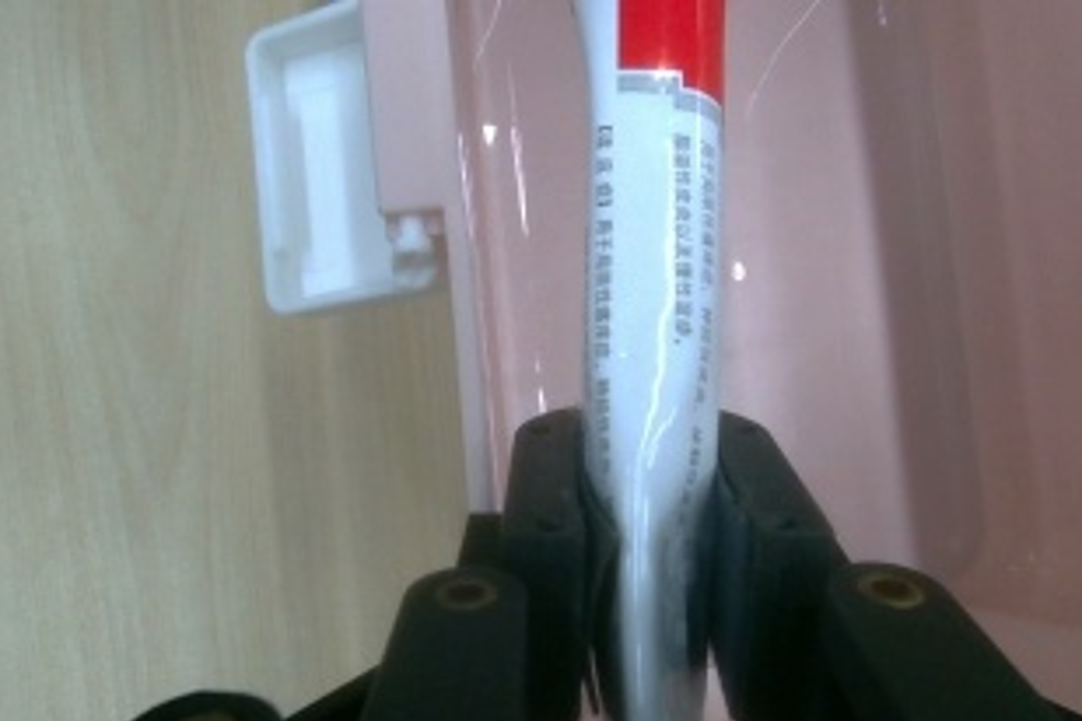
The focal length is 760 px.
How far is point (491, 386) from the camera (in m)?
0.218
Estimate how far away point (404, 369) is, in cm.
22.2
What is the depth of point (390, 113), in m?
0.095
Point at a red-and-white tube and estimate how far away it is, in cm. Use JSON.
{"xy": [653, 40], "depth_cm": 7.0}
